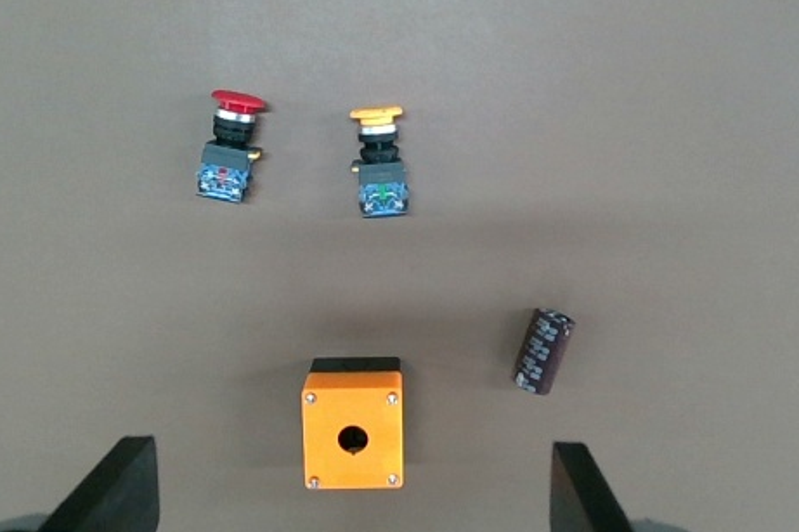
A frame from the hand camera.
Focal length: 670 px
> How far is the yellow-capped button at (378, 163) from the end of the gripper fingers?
345 mm.
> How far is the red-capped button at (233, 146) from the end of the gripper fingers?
366 mm.
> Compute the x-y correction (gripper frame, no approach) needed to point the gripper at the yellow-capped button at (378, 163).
5 mm to the left and 58 mm up.
